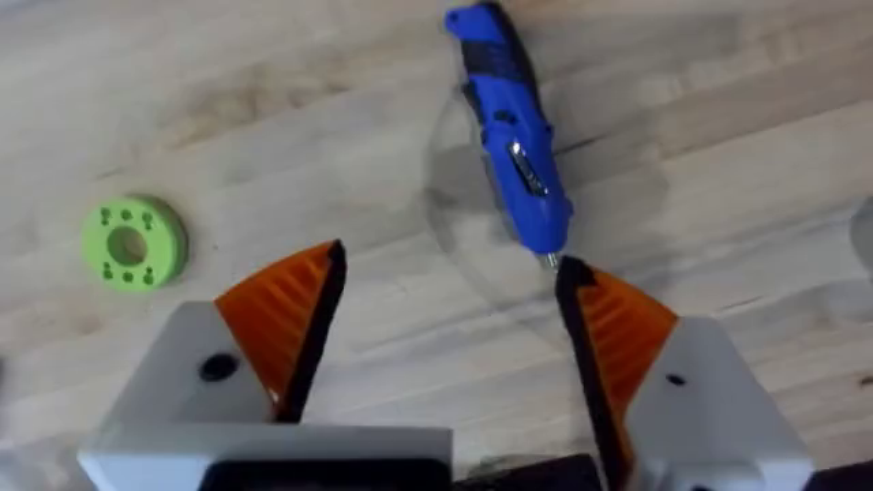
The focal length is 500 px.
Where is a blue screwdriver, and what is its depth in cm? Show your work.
Pixel: (501, 94)
Edge pixels: (483, 144), (549, 123)
Size in the image = sqrt((549 - 483)^2 + (144 - 123)^2) = 69 px
True size ≈ 5.2 cm
Distance = focal length * true size / size in the image = 500 * 5.2 / 69 = 37.7 cm
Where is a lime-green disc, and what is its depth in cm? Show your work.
Pixel: (134, 243)
Edge pixels: (82, 244), (186, 244)
Size in the image = 186 - 82 = 104 px
True size ≈ 9.1 cm
Distance = focal length * true size / size in the image = 500 * 9.1 / 104 = 43.8 cm
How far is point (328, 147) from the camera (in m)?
0.428
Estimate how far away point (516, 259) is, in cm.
43.2
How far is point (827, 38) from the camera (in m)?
0.381
